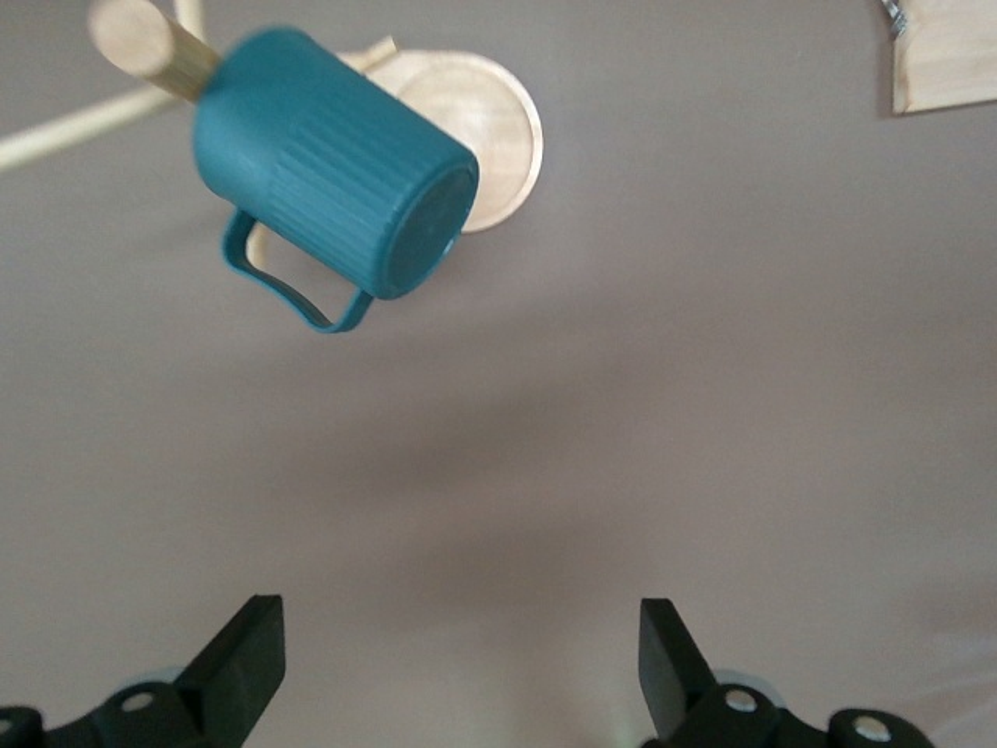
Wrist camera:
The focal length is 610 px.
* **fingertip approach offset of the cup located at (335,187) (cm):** 8.2
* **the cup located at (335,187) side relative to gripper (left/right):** left
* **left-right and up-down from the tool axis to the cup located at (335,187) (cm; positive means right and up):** [-5.5, 13.1]
